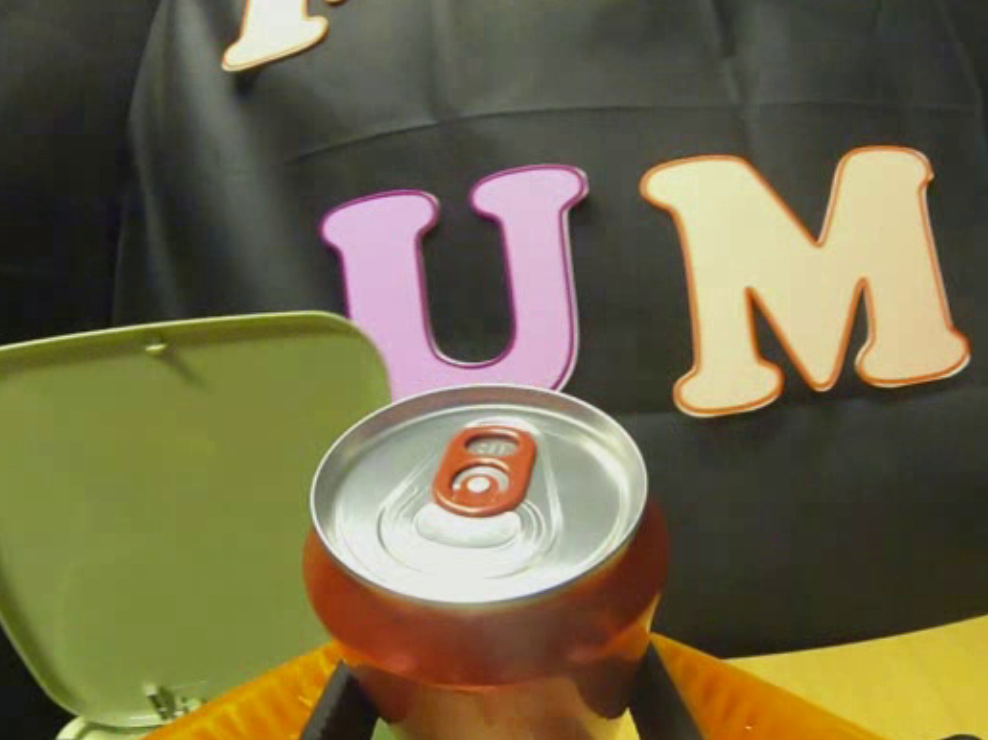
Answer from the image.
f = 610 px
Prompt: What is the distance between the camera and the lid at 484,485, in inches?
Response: about 3.8 in

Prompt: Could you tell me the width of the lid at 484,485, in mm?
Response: about 55 mm

